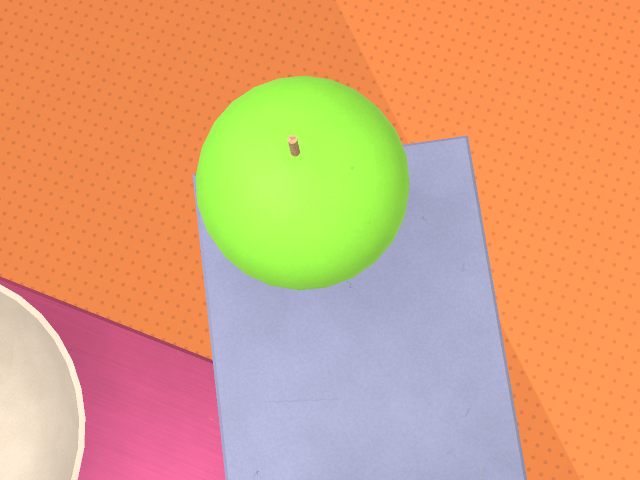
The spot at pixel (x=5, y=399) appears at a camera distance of 62 centimetres.
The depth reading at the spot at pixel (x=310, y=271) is 33 centimetres.
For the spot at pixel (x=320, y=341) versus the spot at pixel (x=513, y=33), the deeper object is the spot at pixel (x=513, y=33).
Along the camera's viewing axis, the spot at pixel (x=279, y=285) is 34 centimetres out.
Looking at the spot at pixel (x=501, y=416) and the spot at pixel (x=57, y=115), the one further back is the spot at pixel (x=57, y=115).
